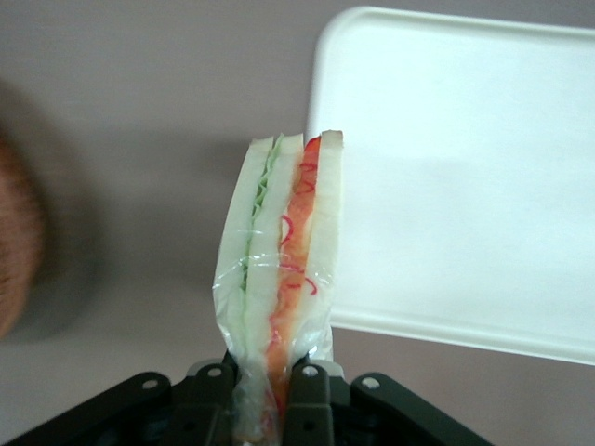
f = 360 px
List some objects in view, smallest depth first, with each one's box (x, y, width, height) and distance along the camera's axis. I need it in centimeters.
1. brown woven basket: [0, 134, 44, 203]; 29.1 cm
2. white plastic tray: [309, 7, 286, 357]; 30.4 cm

